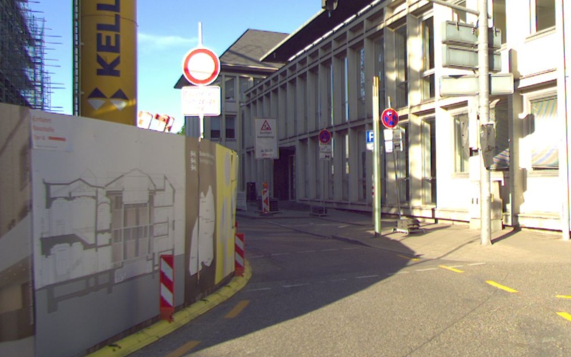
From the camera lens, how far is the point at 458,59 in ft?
42.8

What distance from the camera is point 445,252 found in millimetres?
12355

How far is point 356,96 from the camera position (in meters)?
26.7

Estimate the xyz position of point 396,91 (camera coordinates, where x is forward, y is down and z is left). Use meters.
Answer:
(22.85, -3.44, -4.59)

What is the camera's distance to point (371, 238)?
1544cm

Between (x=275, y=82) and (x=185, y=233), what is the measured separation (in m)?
32.3

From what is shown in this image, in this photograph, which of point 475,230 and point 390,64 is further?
point 390,64

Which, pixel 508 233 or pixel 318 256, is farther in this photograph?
pixel 508 233

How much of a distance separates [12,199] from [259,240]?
11.4 m

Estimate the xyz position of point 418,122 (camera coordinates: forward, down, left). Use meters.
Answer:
(21.09, -2.03, -5.08)

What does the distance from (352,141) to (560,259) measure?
1653cm

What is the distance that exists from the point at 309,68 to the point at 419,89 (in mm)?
12127

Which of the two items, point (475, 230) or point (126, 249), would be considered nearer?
point (126, 249)

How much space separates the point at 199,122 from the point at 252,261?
135 feet

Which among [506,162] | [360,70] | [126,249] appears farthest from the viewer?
[360,70]

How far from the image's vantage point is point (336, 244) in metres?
14.6

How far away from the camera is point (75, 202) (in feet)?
16.6

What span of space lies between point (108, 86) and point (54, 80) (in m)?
31.2

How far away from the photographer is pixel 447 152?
1921 centimetres

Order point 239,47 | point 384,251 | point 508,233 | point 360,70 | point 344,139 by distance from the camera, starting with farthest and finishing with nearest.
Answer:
point 239,47 > point 344,139 > point 360,70 > point 508,233 > point 384,251

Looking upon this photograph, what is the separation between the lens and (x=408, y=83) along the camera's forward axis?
2112 cm

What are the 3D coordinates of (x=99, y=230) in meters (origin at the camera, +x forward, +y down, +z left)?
(5.37, 0.45, 1.66)

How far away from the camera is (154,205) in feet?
20.7
